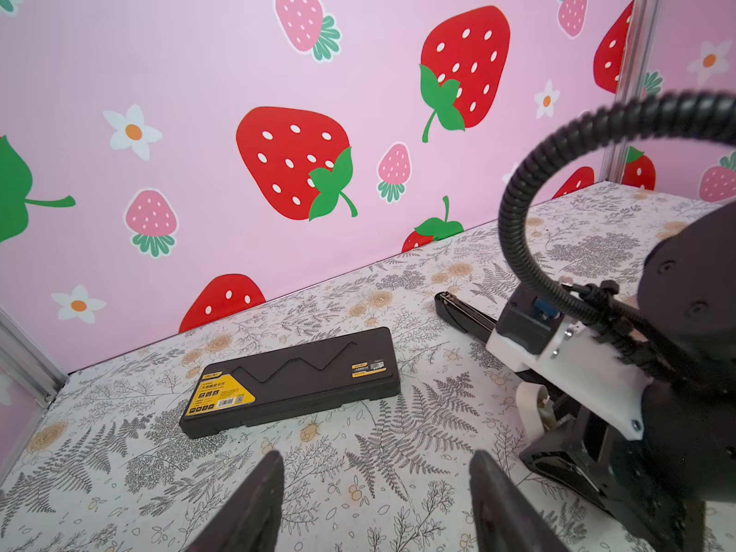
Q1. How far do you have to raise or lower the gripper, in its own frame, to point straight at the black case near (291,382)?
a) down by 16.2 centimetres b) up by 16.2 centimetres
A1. a) down by 16.2 centimetres

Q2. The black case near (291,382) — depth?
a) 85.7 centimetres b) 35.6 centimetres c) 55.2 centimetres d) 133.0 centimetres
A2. b) 35.6 centimetres

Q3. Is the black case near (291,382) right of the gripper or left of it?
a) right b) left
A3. b) left

